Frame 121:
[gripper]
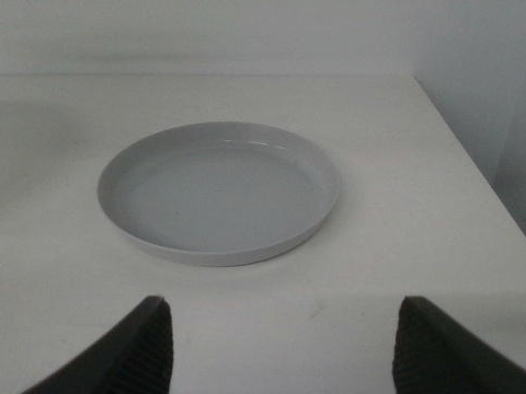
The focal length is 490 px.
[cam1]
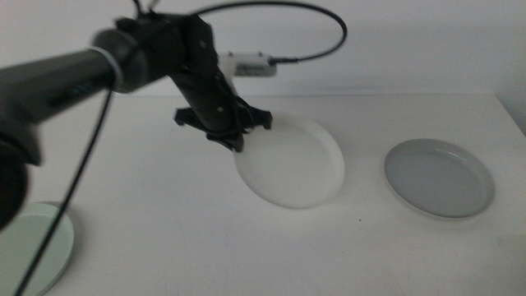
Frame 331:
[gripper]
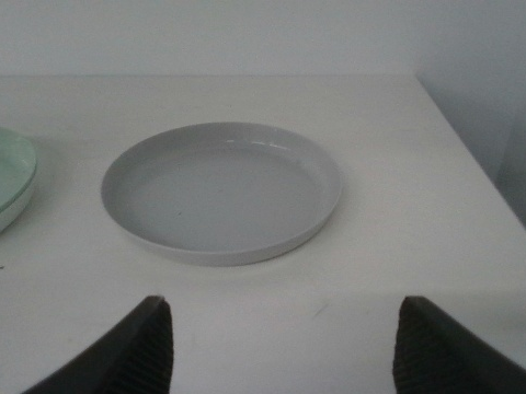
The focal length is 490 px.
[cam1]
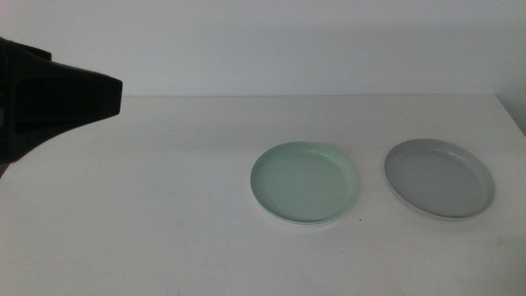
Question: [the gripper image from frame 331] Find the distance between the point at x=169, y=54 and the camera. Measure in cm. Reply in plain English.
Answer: The point at x=169, y=54 is at a depth of 61.1 cm.

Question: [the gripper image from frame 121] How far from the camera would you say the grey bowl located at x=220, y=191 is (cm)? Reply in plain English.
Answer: The depth of the grey bowl located at x=220, y=191 is 40.9 cm.

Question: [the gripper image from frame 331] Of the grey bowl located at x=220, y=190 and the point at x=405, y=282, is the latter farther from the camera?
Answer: Nope

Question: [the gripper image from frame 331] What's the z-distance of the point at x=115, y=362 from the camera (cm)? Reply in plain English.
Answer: The depth of the point at x=115, y=362 is 8.3 cm.

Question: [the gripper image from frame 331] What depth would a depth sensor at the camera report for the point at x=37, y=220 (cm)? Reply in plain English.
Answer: The estimated depth of the point at x=37, y=220 from the camera is 38.3 cm.

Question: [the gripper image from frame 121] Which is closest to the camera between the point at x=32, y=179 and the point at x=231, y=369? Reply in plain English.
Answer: The point at x=32, y=179 and the point at x=231, y=369 differ in depth, and the closer of them is the point at x=231, y=369.

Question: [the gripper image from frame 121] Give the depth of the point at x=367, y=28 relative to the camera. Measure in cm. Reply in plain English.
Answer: The camera depth at the point at x=367, y=28 is 59.0 cm.

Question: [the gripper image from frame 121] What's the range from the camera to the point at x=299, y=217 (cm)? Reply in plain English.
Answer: Judging by eye, the point at x=299, y=217 is 38.2 cm from the camera.

